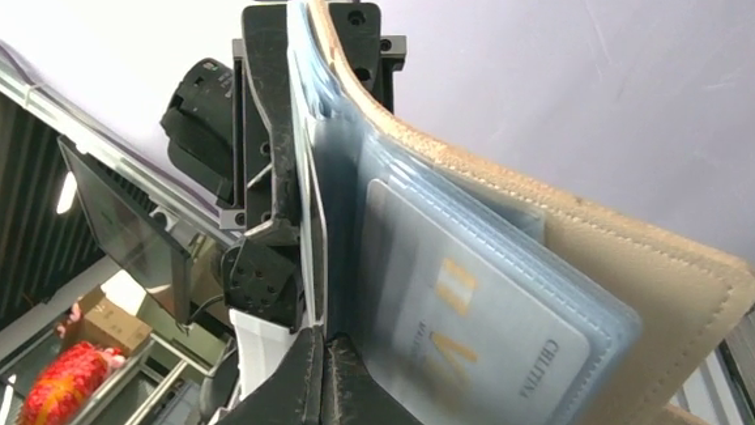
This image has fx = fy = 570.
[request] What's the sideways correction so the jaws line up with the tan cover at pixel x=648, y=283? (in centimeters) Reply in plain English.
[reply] 5.4cm to the right to line up with the tan cover at pixel x=648, y=283.
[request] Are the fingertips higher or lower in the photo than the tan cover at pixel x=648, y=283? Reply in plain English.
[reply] The fingertips are lower in the photo.
